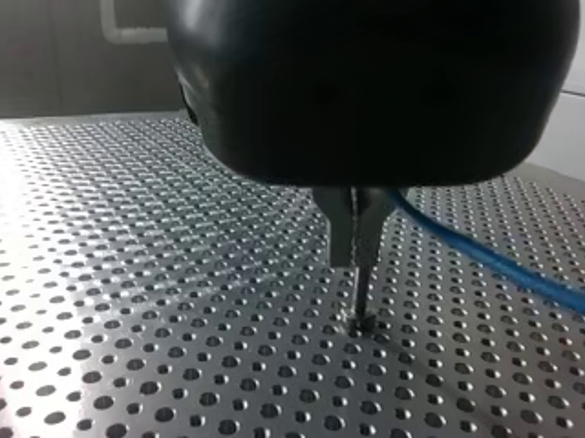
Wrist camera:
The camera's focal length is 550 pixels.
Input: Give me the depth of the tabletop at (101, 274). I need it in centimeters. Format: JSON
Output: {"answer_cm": 35.2}
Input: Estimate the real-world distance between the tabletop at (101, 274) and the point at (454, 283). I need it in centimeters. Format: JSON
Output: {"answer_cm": 22.6}
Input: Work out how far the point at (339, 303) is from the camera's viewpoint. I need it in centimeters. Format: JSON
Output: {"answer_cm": 33.2}
